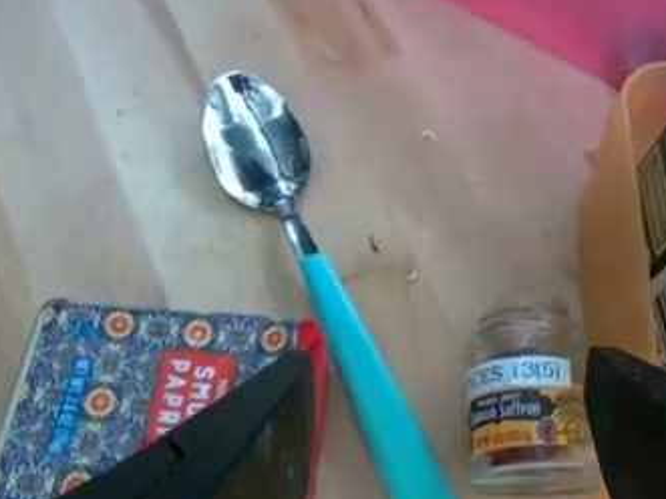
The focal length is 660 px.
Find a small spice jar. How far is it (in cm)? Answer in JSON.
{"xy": [530, 429], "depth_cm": 19.1}
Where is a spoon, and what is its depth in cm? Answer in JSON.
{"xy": [256, 145], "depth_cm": 25.1}
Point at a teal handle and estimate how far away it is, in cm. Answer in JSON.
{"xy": [421, 497], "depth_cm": 20.7}
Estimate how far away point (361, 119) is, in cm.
28.1
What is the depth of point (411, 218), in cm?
26.2
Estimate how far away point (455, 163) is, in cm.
27.5
